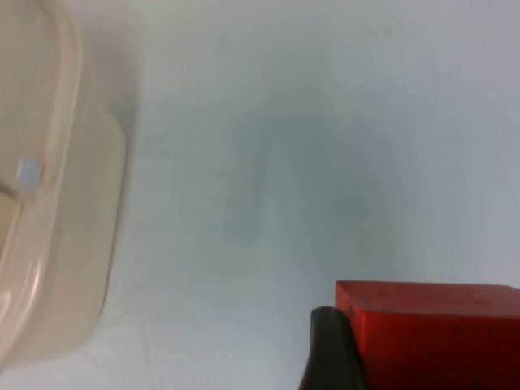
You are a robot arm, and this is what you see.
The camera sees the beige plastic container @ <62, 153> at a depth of 27.5 cm.
